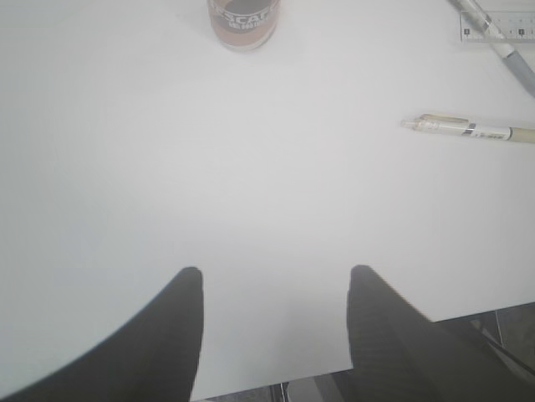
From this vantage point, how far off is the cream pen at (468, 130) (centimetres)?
I'd say 36.2 cm.
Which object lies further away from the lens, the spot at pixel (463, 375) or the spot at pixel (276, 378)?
The spot at pixel (276, 378) is deeper.
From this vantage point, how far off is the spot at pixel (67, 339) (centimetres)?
34.2 cm, roughly.
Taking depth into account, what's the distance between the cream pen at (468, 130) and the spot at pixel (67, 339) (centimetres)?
They're about 38.2 cm apart.
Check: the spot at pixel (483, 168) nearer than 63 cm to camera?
Yes
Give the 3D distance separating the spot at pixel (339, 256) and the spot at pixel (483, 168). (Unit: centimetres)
About 15.1 cm apart.
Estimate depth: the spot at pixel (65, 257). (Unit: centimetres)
About 34.6 cm from the camera.
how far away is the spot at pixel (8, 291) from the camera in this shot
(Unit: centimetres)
34.2 cm or so.
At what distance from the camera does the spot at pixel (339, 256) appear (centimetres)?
35.7 cm from the camera.
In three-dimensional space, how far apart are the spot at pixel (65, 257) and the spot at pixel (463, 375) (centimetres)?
About 34.5 cm apart.
